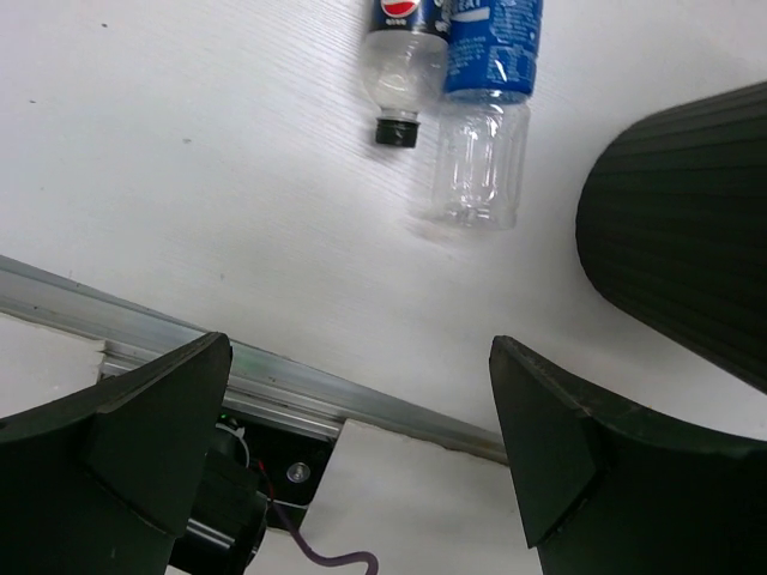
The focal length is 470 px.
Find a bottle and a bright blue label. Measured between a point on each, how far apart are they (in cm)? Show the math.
Bottle: at (405, 41), depth ≈ 30.1 cm
Bright blue label: at (496, 32), depth ≈ 29.8 cm
Gap in the image plane ≈ 5.8 cm
Depth gap = 30.1 − 29.8 = 0.3 cm
Total distance = √(gap in the image plane² + depth gap²) = √(5.8² + 0.3²) = 5.8 cm
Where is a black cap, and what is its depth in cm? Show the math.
Position in the image: (392, 132)
Opposite edges: (376, 129), (416, 135)
Size in pixels = √((416 − 376)² + (135 − 129)²) = 40 px
Physical size ≈ 2.9 cm
Distance = focal length × physical size / size in pixels = 470 × 2.9 / 40 = 34.1 cm
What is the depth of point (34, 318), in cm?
36.5
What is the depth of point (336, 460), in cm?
42.3
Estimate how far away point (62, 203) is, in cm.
34.5
